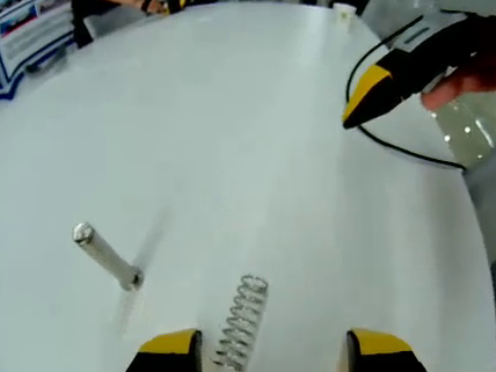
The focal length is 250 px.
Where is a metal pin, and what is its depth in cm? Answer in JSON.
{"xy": [107, 257], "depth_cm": 10.0}
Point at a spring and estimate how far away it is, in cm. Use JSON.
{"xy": [240, 322], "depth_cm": 12.4}
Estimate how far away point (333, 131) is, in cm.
22.2
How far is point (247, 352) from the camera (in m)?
0.114
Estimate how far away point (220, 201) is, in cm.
17.0
